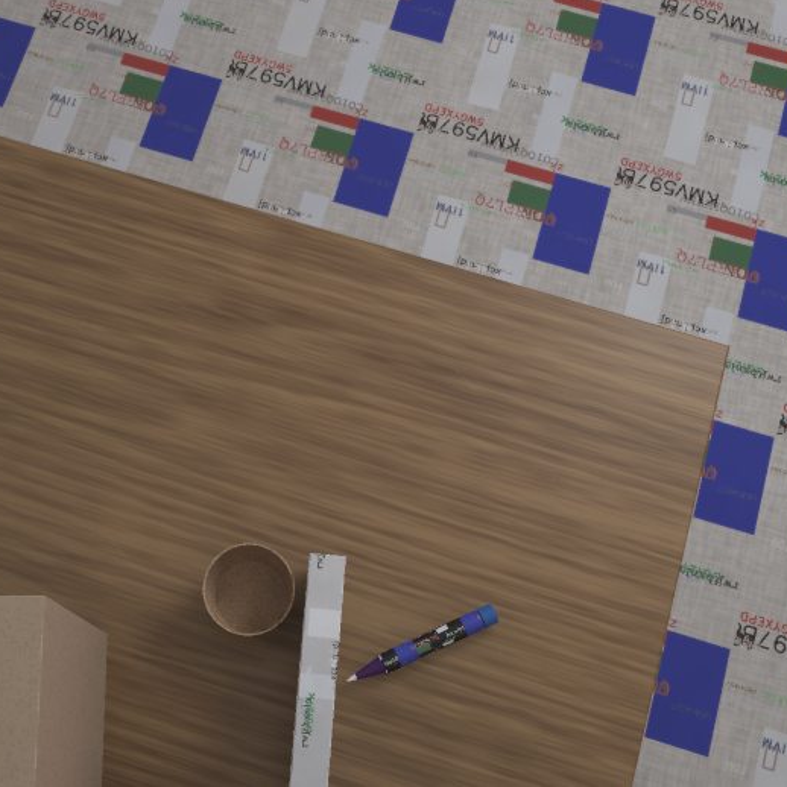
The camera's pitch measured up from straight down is 16°.
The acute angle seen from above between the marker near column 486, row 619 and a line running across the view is 25°.
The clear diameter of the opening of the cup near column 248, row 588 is 6.3 centimetres.
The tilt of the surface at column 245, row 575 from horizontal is 0°.
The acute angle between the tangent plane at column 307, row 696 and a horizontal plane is 0°.
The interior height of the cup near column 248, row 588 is 4.4 centimetres.
